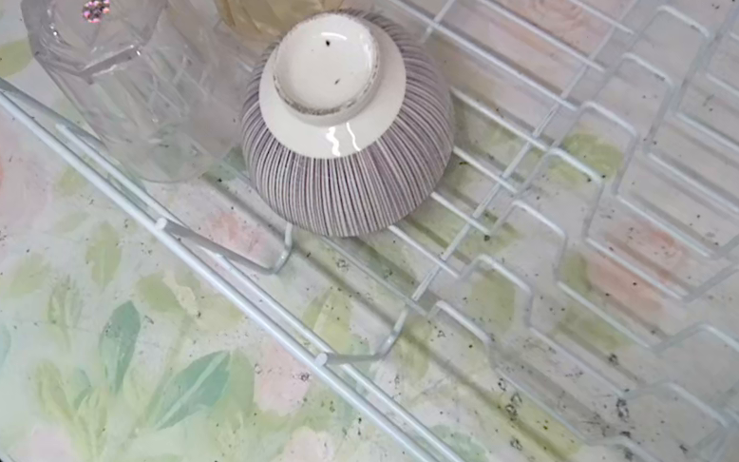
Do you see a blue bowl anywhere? nope
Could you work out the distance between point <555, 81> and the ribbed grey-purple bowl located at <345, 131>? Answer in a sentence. They're about 14.4 cm apart.
